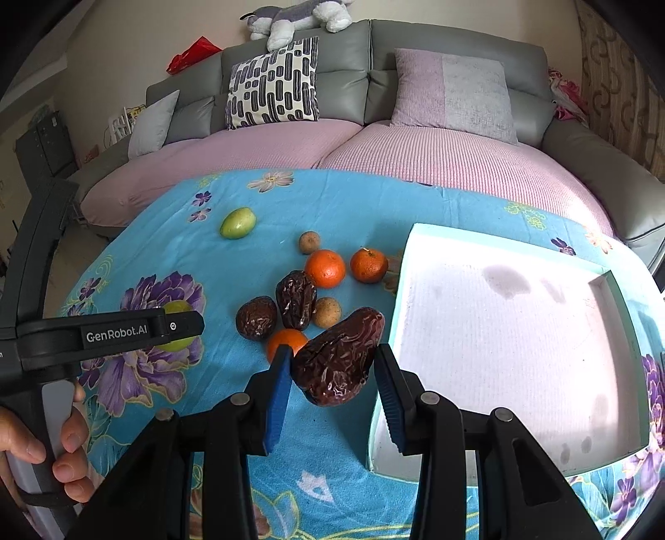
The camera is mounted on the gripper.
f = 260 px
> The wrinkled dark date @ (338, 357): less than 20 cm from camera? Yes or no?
Yes.
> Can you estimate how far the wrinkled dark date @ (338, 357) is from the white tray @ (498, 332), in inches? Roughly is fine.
7 in.
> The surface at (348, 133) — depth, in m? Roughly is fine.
0.76 m.
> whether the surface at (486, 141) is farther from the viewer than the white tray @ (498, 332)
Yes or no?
Yes.
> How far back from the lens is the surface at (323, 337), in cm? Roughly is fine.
12 cm.
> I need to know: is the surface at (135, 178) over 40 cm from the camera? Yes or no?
Yes.
